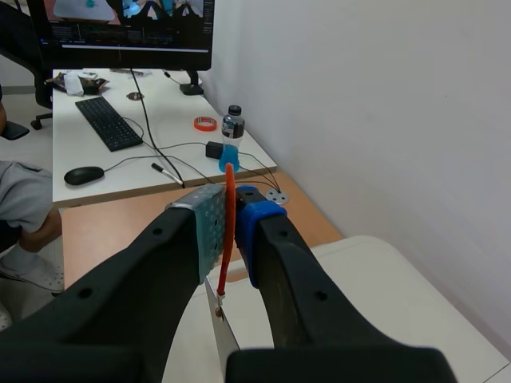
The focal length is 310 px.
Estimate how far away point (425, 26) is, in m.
0.592
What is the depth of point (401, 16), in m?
0.632
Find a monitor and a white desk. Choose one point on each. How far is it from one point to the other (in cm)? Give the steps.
Monitor: at (128, 33), depth ≈ 113.8 cm
White desk: at (172, 120), depth ≈ 128.2 cm
Gap in the image plane ≈ 31.5 cm
Depth gap = 128.2 - 113.8 = 14.4 cm
Straight-line distance = √(gap in the image plane² + depth gap²) = √(31.5² + 14.4²) = 34.6 cm
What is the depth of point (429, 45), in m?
0.593
